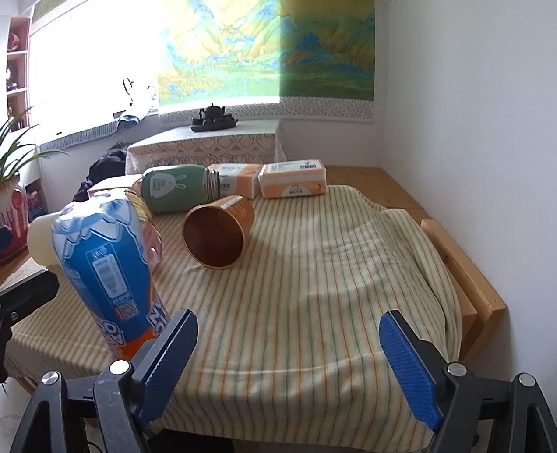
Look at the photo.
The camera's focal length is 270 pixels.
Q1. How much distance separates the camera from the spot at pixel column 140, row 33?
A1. 1.52 meters

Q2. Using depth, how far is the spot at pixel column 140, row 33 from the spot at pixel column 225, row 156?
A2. 1.55 meters

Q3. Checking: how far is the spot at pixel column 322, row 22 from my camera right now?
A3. 1.37 meters

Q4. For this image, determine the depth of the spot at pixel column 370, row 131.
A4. 1.73 meters

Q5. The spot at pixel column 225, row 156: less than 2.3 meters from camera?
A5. Yes

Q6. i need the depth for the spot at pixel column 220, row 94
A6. 1.64 meters

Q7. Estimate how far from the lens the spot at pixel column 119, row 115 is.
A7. 1.75 meters

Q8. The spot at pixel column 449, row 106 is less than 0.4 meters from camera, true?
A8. No

